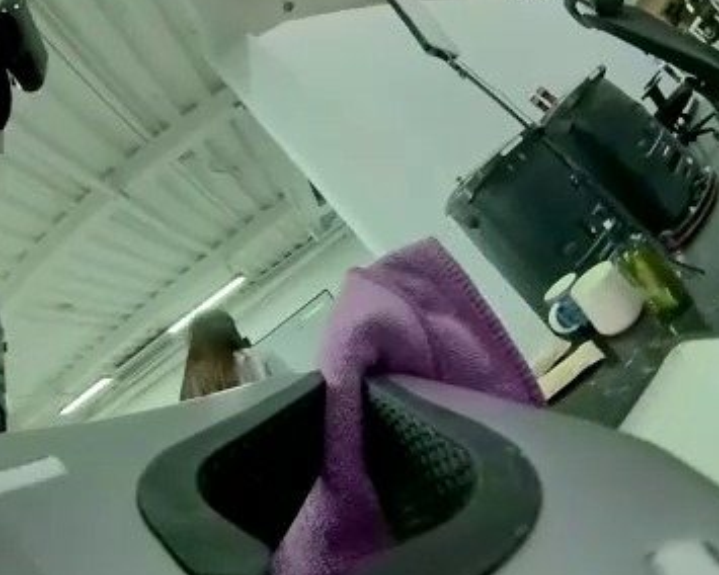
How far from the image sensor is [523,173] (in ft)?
3.70

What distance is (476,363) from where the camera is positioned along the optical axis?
0.391ft

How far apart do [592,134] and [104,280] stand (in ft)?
12.68

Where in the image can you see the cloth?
[402, 314]

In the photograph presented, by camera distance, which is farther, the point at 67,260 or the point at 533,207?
the point at 67,260

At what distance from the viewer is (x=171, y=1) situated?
94.5cm

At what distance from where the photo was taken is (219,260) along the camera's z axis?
124.65 inches

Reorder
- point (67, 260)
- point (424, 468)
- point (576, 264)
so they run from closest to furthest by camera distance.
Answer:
point (424, 468) < point (576, 264) < point (67, 260)

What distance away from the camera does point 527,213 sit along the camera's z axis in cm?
113.0

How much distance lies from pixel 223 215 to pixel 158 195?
83.5 cm

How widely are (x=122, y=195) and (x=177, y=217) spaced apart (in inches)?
32.26

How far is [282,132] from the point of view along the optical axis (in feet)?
3.56

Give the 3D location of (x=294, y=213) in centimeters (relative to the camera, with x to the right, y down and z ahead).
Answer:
(-74.5, -83.5, 337.8)

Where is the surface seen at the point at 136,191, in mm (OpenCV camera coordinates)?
(-1472, -579, 1661)

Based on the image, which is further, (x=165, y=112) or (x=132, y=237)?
(x=132, y=237)

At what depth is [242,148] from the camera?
2.25 meters

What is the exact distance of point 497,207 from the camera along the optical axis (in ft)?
3.86

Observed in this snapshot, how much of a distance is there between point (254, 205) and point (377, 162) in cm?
238.5
